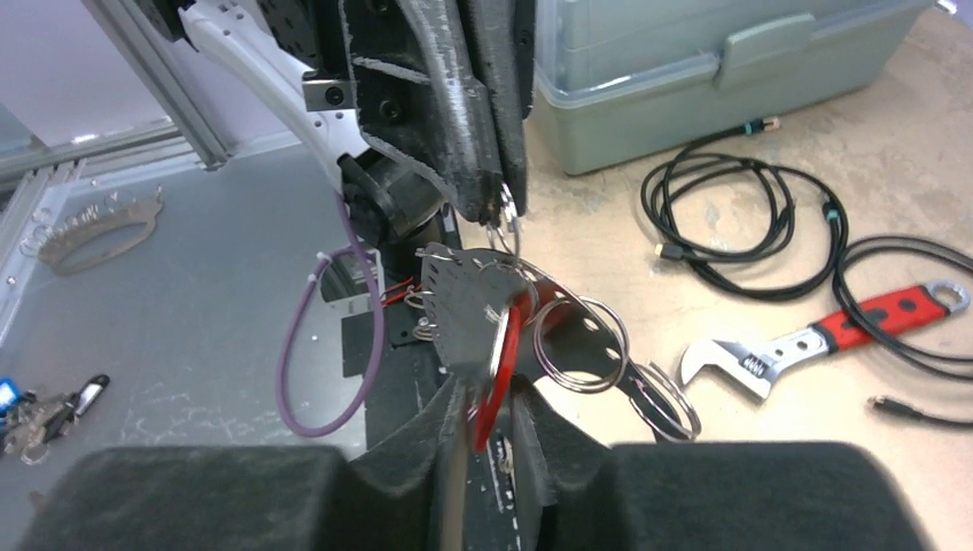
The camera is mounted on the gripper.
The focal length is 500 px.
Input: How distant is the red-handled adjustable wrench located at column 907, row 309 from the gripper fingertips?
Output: 43 centimetres
